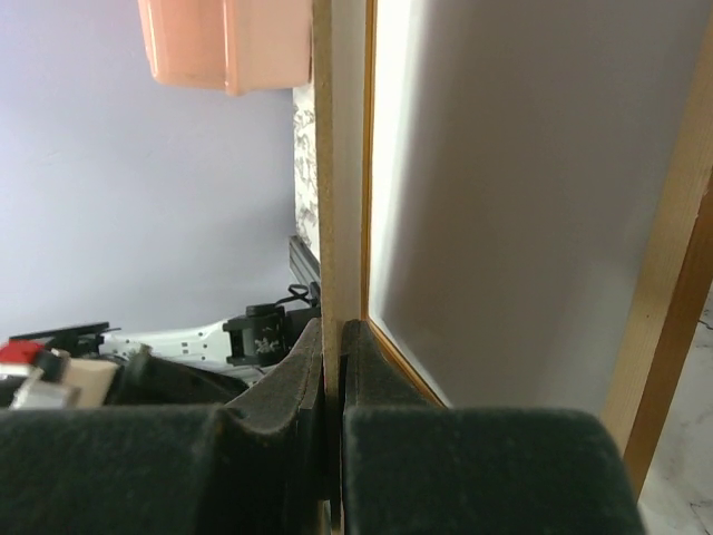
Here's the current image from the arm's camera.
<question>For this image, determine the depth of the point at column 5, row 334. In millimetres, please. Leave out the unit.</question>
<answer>807</answer>
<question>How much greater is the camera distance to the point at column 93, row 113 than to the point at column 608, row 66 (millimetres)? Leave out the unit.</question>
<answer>526</answer>
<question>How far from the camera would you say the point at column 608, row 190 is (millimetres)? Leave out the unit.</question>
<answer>197</answer>
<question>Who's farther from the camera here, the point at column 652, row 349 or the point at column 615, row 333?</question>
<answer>point at column 615, row 333</answer>
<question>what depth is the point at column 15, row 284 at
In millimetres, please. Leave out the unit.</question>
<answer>771</answer>
